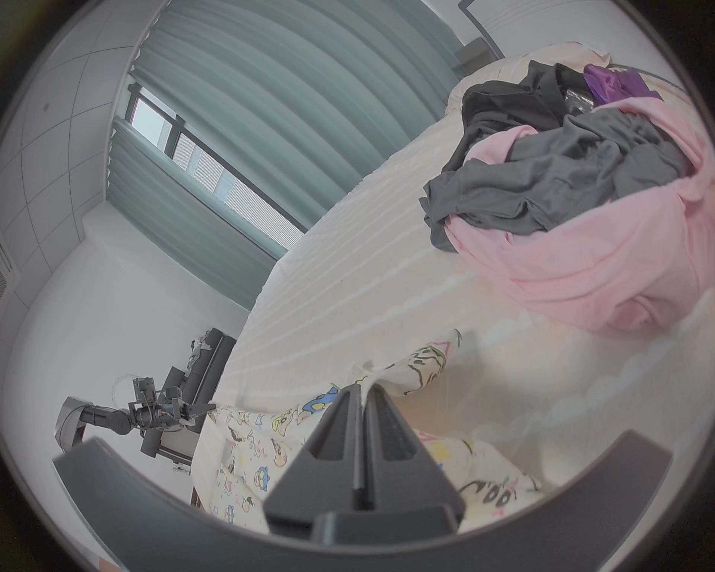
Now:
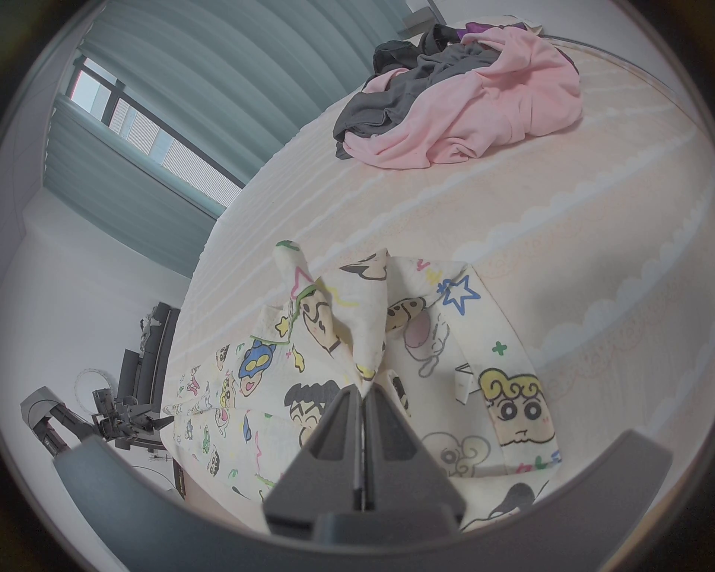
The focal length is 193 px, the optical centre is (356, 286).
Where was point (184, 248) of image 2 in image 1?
[243, 280]
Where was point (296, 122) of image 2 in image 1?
[359, 170]
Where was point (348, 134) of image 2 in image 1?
[456, 221]
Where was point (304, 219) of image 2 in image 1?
[393, 346]
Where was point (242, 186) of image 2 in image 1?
[304, 230]
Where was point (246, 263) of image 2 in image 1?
[308, 362]
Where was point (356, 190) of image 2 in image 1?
[483, 335]
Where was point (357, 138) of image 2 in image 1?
[473, 232]
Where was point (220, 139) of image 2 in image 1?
[282, 183]
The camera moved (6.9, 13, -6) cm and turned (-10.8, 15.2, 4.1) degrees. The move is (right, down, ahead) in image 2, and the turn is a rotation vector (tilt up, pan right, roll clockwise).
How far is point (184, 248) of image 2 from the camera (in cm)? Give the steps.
Match in image 1: (243, 280)
Lens distortion: too large to triangulate
Depth by eye: about 176.7 cm
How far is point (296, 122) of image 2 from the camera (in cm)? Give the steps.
Match in image 1: (359, 170)
Lens distortion: too large to triangulate
Depth by eye: about 105.6 cm
